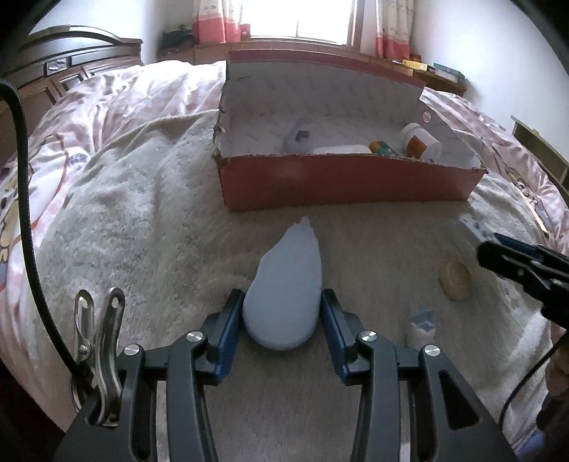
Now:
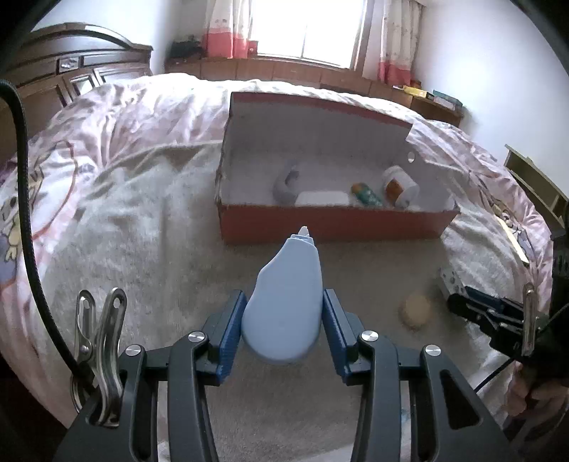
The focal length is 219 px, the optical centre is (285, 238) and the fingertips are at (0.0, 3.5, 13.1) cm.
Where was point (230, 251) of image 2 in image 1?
[236, 220]
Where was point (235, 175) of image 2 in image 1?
[238, 137]
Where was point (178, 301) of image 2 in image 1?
[175, 285]
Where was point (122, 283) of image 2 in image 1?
[107, 269]
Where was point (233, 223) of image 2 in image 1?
[237, 181]
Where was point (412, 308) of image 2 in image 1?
[453, 277]
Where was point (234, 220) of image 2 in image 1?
[238, 177]
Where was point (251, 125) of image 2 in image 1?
[252, 86]
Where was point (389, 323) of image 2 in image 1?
[429, 292]
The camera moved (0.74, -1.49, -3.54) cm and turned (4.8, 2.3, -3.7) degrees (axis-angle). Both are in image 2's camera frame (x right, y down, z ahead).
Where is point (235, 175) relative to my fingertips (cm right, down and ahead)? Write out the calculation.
Match in image 1: (238, 137)
Lens distortion: too large to triangulate
Depth ≈ 25.6 cm
Right of the camera ≈ -6.0 cm
Down from the camera ≈ -7.8 cm
From the fingertips = (right, down, depth) - fingertips = (-6.0, -7.8, 25.6) - (0.0, 3.5, 13.1) = (-6.0, -11.3, 12.5) cm
Between the fingers? no
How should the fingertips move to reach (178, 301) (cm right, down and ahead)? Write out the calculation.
Match in image 1: (175, 285)
Lens distortion: large, but it mostly cancels out here
Corrected for the turn = (175, 285) rotated by (-4.8, -2.3, 3.7) degrees = (158, 298)
Parallax in x = 158 - 178 = -20 px
Pixels from centre = 158 - 285 = -127 px
Depth = (focal length * move right - pixels from centre * move ahead) / parallax = (219 * 0.74 - (-127) * (-3.54)) / (-20) = (162.06 - 449.58) / (-20) = -287.52 / (-20) = 14.4 cm
Right of the camera ≈ -7.9 cm
Down from the camera ≈ 4.7 cm
From the fingertips = (right, down, depth) - fingertips = (-7.9, 4.7, 14.4) - (0.0, 3.5, 13.1) = (-7.9, 1.2, 1.3) cm
Between the fingers? no
